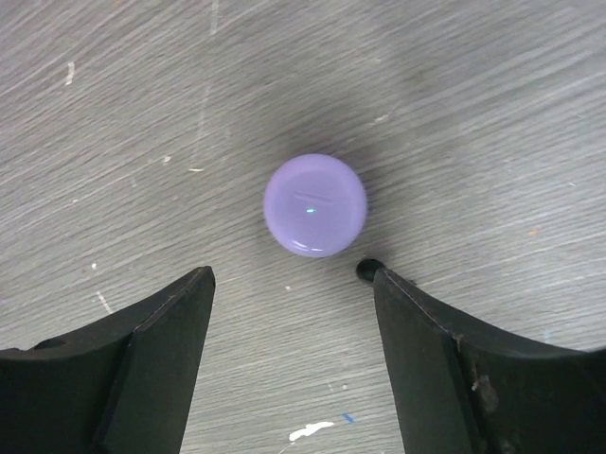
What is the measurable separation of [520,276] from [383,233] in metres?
0.068

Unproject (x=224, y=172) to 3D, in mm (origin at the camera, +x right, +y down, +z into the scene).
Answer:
(-39, -31, 197)

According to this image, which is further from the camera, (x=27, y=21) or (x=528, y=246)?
(x=27, y=21)

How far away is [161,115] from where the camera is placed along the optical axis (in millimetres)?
198

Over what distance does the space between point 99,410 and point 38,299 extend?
22.8cm

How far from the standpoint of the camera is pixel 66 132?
0.213 metres

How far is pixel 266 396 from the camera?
225 mm

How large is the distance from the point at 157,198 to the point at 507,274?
0.615 feet

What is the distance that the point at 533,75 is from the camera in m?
0.157

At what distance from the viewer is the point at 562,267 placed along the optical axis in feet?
0.563

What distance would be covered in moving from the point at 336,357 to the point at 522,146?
14.1 centimetres

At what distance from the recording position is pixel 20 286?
0.813 feet

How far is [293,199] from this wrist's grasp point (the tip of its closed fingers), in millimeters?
39

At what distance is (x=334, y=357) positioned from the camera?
0.208m

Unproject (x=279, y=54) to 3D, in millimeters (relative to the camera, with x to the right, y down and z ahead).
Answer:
(-9, -85, 177)

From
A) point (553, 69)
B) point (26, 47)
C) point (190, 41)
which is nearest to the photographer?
point (553, 69)

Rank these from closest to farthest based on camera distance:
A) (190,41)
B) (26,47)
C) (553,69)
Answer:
(553,69)
(190,41)
(26,47)

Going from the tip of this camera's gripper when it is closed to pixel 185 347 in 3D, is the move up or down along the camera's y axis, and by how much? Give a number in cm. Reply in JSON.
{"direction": "down", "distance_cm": 1.8}

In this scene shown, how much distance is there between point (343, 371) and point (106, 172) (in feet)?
0.579

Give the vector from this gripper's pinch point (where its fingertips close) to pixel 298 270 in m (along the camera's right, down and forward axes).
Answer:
(0.003, 0.003, 0.051)

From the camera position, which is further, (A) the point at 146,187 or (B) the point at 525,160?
(A) the point at 146,187

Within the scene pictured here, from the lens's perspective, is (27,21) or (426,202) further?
(27,21)

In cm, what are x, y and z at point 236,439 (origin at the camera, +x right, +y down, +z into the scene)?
(-4.0, 13.4, 23.7)

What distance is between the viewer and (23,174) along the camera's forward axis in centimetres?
22.6

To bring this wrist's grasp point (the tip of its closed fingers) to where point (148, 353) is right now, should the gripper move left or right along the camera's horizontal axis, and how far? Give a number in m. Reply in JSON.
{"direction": "left", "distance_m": 0.033}

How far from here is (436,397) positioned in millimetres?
83

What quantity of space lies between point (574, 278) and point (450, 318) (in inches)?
4.80
